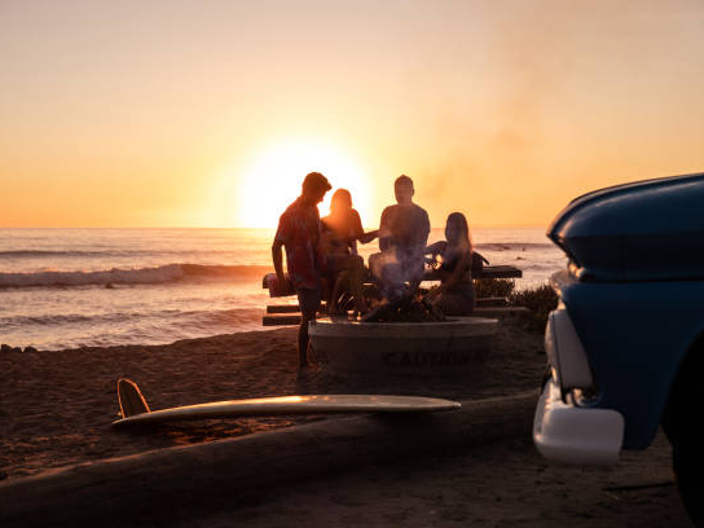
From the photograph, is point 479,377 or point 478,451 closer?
point 478,451

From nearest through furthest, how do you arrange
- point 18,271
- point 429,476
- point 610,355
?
1. point 610,355
2. point 429,476
3. point 18,271

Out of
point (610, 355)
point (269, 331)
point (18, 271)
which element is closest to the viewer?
point (610, 355)

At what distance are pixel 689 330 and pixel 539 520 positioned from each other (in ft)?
5.12

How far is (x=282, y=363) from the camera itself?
8.66 metres

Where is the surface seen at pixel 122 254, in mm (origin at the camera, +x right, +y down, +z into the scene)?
(-16744, -705, 51500)

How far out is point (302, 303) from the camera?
755 centimetres

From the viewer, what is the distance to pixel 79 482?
3.39 m

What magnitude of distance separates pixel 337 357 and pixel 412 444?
2.77 m

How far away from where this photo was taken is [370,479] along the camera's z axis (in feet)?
14.3

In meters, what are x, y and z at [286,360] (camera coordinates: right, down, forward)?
(-0.82, 1.20, 8.83)

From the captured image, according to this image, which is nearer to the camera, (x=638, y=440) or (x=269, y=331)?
(x=638, y=440)

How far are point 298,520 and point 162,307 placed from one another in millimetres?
19544

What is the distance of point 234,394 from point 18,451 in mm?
2253

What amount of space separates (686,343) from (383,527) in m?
1.80

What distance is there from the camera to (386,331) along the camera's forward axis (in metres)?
6.82

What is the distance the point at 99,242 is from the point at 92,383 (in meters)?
59.6

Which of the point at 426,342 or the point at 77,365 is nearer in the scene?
the point at 426,342

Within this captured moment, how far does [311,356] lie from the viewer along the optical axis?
8.52 meters

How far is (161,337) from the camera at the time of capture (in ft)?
48.8

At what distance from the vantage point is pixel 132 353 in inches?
387

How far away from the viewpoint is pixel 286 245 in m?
7.41

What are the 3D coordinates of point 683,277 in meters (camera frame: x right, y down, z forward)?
(1.20, 0.05, 2.55)
